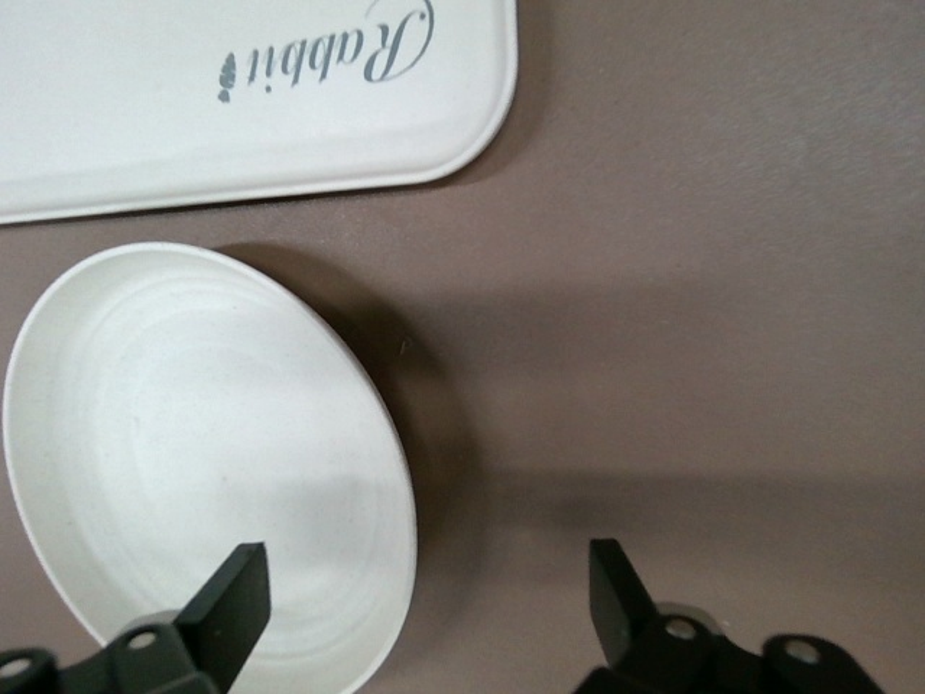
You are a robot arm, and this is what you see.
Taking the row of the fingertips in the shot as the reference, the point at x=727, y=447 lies above it.
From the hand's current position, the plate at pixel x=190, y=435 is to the left.
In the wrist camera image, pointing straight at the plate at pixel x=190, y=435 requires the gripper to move up.
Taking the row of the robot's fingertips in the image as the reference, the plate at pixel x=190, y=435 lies above it.
